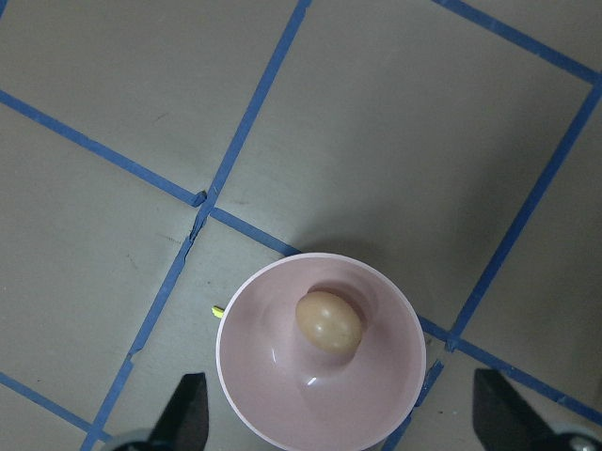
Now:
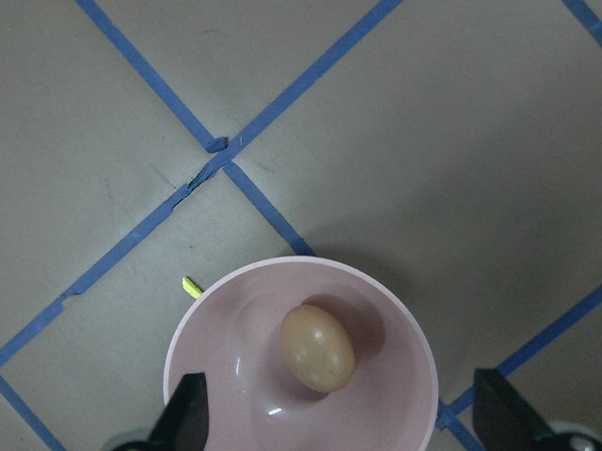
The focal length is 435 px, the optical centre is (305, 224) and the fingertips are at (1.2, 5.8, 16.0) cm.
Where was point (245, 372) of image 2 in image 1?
[284, 360]
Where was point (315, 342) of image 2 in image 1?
[324, 317]
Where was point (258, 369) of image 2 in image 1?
[293, 355]
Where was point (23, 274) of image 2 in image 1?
[95, 350]
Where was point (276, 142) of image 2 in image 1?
[241, 180]
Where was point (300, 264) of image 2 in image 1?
[291, 263]
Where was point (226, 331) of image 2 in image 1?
[256, 335]
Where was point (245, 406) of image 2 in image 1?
[292, 386]
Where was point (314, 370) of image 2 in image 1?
[332, 339]
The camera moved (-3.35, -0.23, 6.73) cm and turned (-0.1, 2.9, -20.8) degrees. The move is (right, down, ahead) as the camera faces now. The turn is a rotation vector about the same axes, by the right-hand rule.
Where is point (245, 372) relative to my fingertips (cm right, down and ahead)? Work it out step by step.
Same point in image 1: (284, 360)
Lens distortion: small
With the camera's turn undone = (284, 360) rotated by (0.1, -2.9, 20.8) degrees = (215, 340)
Shift in y = 340 - 372 = -32 px
Pixels from centre = 340 - 224 = 116 px
Depth = (focal length · move down - pixels from centre · move ahead) / shift = (435 · (-0.23) - 116 · 6.73) / (-32) = (-100.05 - 780.68) / (-32) = -880.73 / (-32) = 27.5 cm
Right of the camera = (x - centre x) · depth / focal length = (245 - 305) · 27.5 / 435 = -3.8 cm
Down from the camera = (y - centre y) · depth / focal length = (372 - 224) · 27.5 / 435 = 9.4 cm
Offset = (right, down, depth) - fingertips = (-3.8, 9.4, 27.5) - (1.2, 5.8, 16.0) = (-5.0, 3.6, 11.5) cm
Would closing now pinch that exact spot? no
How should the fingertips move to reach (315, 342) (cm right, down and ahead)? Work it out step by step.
Same point in image 1: (324, 317)
Lens distortion: small
With the camera's turn undone = (324, 317) rotated by (0.1, -2.9, 20.8) degrees = (268, 313)
Shift in x = 268 - 315 = -47 px
Pixels from centre = 268 - 305 = -37 px
Depth = (focal length · move right - pixels from centre · move ahead) / shift = (435 · (-3.35) - (-37) · 6.73) / (-47) = (-1457.25 - (-249.01)) / (-47) = -1208.24 / (-47) = 25.7 cm
Right of the camera = (x - centre x) · depth / focal length = (315 - 305) · 25.7 / 435 = 0.6 cm
Down from the camera = (y - centre y) · depth / focal length = (342 - 224) · 25.7 / 435 = 7.0 cm
Offset = (right, down, depth) - fingertips = (0.6, 7.0, 25.7) - (1.2, 5.8, 16.0) = (-0.6, 1.2, 9.7) cm
Would closing now pinch that exact spot? no
